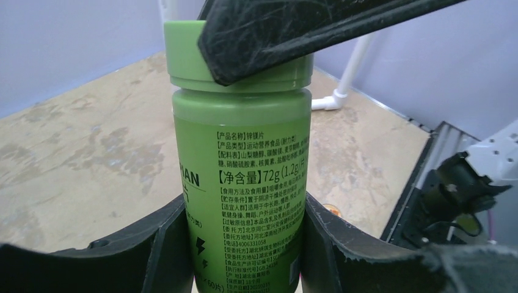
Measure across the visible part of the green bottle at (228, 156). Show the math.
Physical span ≈ 4.4 cm
Edges: (179, 156), (307, 156)
Span in pixels = 307 - 179 = 128 px
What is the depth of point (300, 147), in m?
0.09
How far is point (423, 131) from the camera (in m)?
0.67
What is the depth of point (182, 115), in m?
0.08
